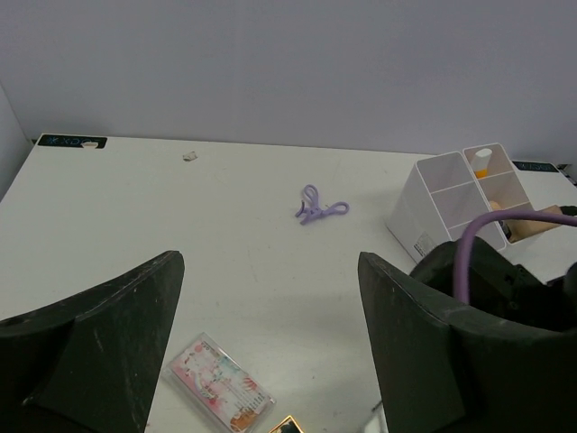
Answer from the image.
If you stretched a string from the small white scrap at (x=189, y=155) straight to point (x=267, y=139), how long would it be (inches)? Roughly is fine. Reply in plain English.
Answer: About 6 inches apart.
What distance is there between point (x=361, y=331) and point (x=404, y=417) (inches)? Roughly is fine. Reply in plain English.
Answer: 15 inches
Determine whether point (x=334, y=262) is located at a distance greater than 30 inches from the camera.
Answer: No
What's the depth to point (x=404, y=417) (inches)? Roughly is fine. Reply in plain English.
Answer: That's 4 inches.
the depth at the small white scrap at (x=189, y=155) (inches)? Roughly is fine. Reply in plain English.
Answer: The camera is 26 inches from the small white scrap at (x=189, y=155).
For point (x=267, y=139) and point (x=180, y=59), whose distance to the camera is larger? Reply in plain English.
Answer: Point (x=267, y=139).
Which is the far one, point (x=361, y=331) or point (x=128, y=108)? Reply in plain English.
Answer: Point (x=128, y=108) is deeper.
